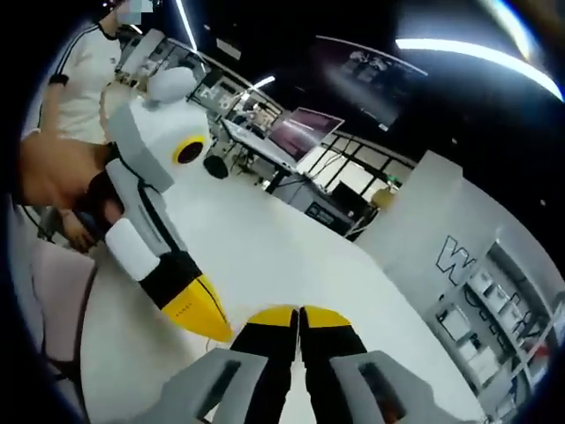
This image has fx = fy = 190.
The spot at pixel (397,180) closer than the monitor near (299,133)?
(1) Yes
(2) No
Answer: 2
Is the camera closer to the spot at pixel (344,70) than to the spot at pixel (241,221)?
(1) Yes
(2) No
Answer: 2
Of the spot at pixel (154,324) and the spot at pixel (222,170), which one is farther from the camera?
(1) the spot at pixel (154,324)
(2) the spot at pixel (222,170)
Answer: 2
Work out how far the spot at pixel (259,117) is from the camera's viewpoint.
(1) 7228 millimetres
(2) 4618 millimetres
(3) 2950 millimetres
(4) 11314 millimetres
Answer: 2
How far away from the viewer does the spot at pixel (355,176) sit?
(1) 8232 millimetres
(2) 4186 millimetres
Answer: 2
